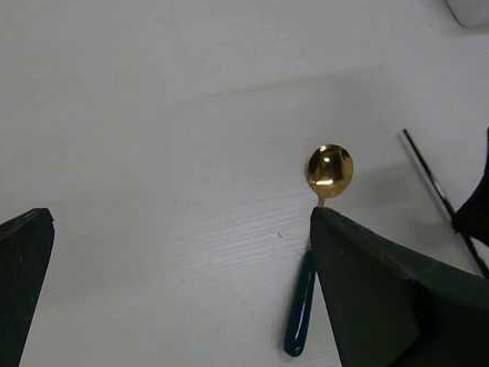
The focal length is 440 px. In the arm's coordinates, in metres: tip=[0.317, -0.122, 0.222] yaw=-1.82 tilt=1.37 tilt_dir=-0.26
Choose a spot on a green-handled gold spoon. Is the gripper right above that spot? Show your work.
Green-handled gold spoon: at (302, 298)
Spot straight below the gripper: (171, 315)
Gap right in the image ≈ 0.102 m
Gap up in the image ≈ 0.012 m
Image right, in the arm's axes = (cos(yaw), sin(yaw)) = (cos(-1.82), sin(-1.82)) = (-0.247, -0.969)
Image up, in the arm's axes = (-sin(yaw), cos(yaw)) = (0.969, -0.247)
Move = gap right · image right + gap up · image up = 0.102 · (-0.247, -0.969) + 0.012 · (0.969, -0.247) = (-0.014, -0.102) m
New position = tip + move = (0.317, -0.122) + (-0.014, -0.102) = (0.303, -0.224) m
Distance to move = √((-0.014)² + (-0.102)²) = 0.103 m
Lined up (within 0.02 m)? 0.103 ≥ 0.02, so no
